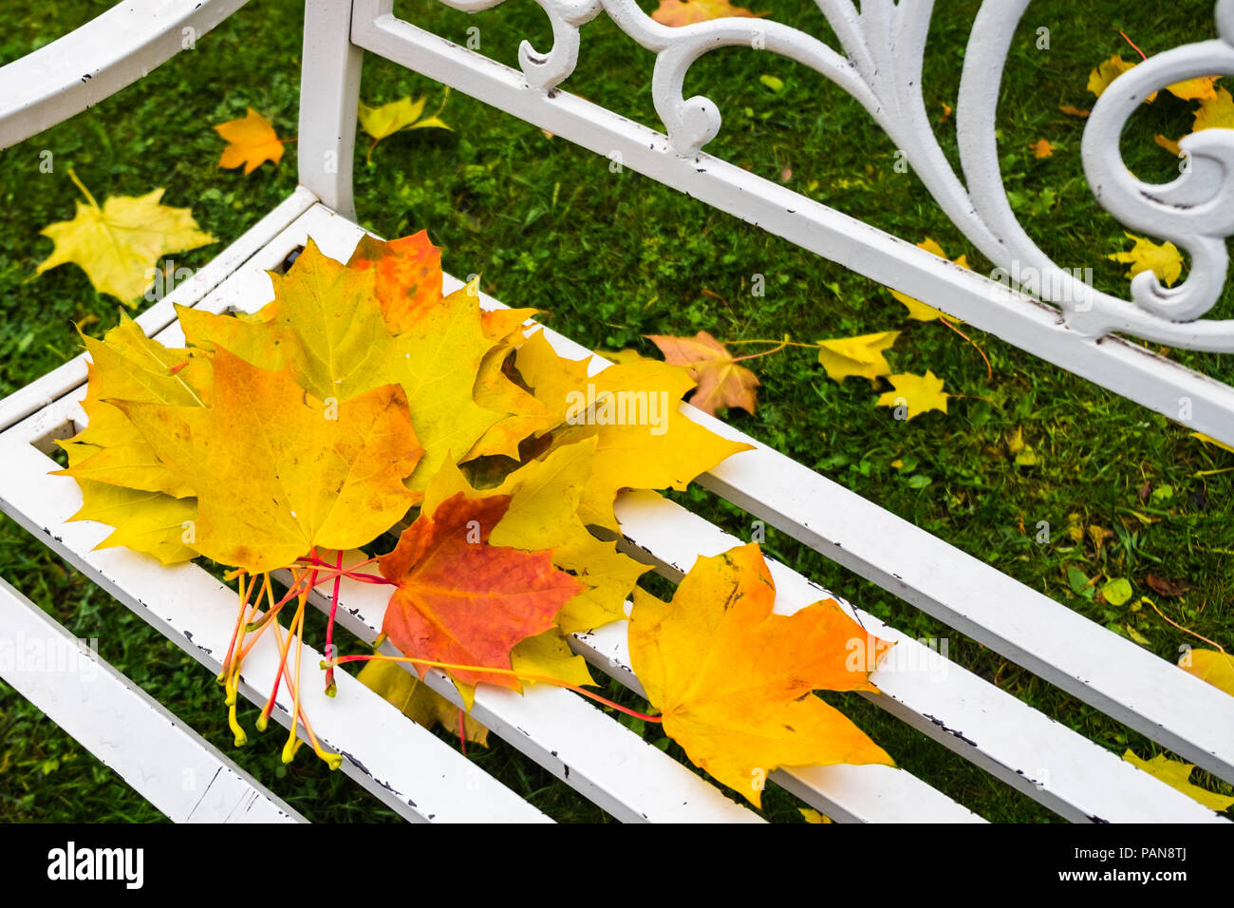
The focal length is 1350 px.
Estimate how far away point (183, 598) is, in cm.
80.7
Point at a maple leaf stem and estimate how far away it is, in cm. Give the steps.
Location: (497, 671)
Edges: (322, 661), (663, 718)
Size in pixels = sqrt((663 - 322)**2 + (718 - 661)**2) = 346 px
Physical size ~ 19.6 cm
Distance from the camera = focal length * physical size / size in pixels = 1350 * 19.6 / 346 = 76.5 cm
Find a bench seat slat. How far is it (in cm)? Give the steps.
Location: (566, 734)
Edges: (317, 593), (757, 820)
Size in pixels = sqrt((757 - 317)**2 + (820 - 593)**2) = 495 px
Physical size ~ 28.0 cm
Distance from the camera = focal length * physical size / size in pixels = 1350 * 28.0 / 495 = 76.4 cm
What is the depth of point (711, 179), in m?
0.86
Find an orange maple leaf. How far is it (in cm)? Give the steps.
Location: (751, 672)
Edges: (634, 591), (891, 764)
Size in pixels = sqrt((891 - 634)**2 + (764 - 591)**2) = 310 px
Physical size ~ 17.2 cm
Distance from the camera = focal length * physical size / size in pixels = 1350 * 17.2 / 310 = 74.9 cm
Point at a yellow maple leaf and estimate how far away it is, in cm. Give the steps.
Location: (365, 349)
Edges: (183, 308), (506, 414)
Size in pixels = sqrt((506 - 183)**2 + (414 - 308)**2) = 340 px
Physical size ~ 20.2 cm
Distance from the camera = focal length * physical size / size in pixels = 1350 * 20.2 / 340 = 80.2 cm
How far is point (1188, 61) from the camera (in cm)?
68.5
